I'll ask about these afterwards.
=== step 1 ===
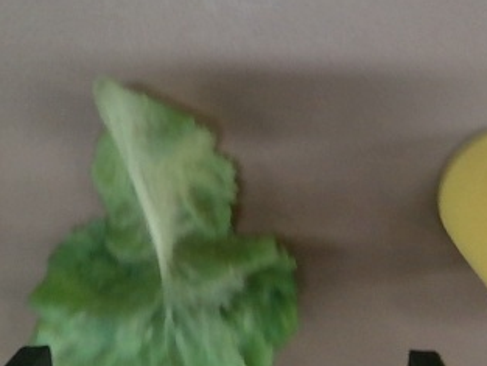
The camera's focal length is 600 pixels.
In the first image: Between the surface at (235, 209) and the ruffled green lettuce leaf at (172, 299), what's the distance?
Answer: Close to 4.7 centimeters.
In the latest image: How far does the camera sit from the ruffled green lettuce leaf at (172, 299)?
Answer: The ruffled green lettuce leaf at (172, 299) sits about 26.3 centimeters away.
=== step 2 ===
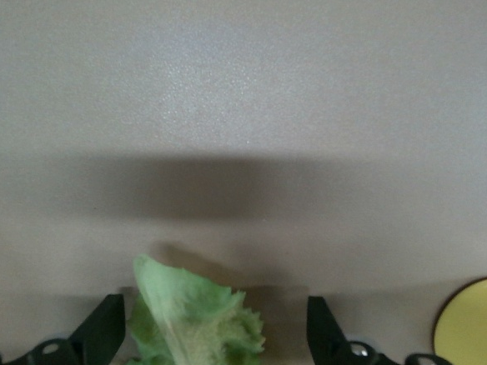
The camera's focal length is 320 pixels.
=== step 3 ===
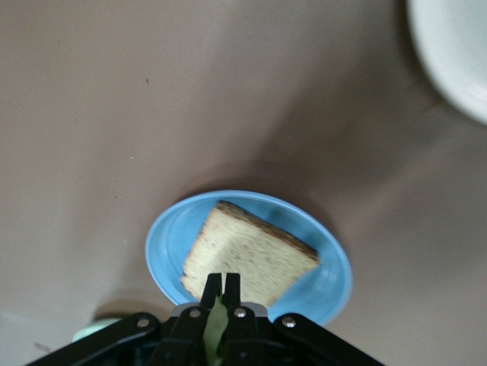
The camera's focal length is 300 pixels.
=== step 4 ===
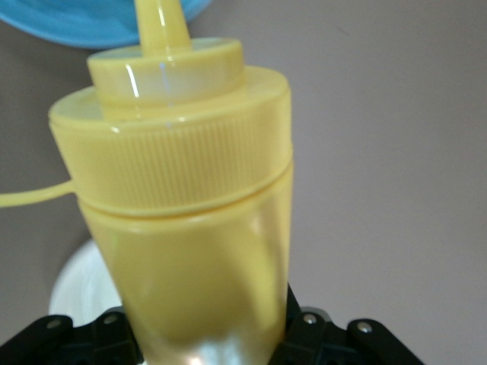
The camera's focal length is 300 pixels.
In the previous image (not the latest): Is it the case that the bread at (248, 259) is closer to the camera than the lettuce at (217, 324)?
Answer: no
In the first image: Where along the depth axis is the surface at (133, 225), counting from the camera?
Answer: Somewhere near 26.1 centimeters.
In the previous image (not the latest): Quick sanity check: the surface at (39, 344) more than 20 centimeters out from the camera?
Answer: yes
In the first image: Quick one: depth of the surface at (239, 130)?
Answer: Estimated at 26.0 centimeters.
